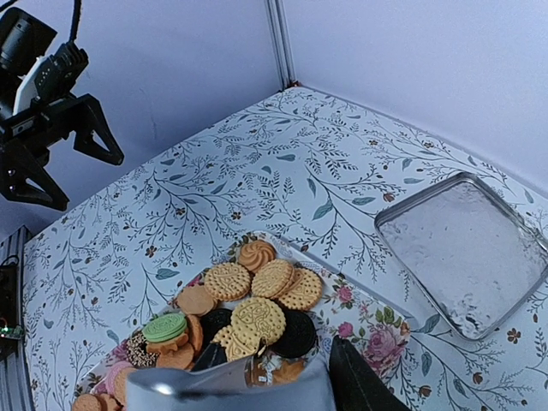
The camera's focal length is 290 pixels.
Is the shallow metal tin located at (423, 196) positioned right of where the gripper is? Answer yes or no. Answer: Yes
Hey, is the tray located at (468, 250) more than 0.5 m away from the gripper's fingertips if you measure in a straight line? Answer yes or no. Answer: No
